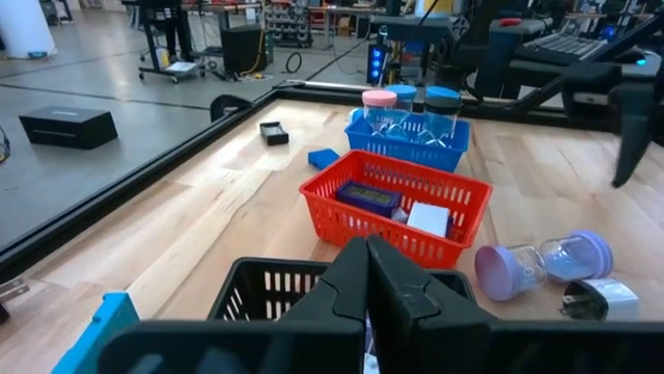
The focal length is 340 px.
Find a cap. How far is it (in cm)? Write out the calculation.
Position in the image: (377, 98)
Edges: (362, 98), (395, 98)
Size in pixels = 395 - 362 = 33 px
Actual size ≈ 4.1 cm
Distance from the camera = focal length × actual size / size in pixels = 340 × 4.1 / 33 = 42.2 cm
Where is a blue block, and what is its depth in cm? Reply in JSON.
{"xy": [116, 316], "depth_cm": 21.4}
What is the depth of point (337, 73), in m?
4.41
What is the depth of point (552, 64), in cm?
84.7
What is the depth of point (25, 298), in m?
0.26
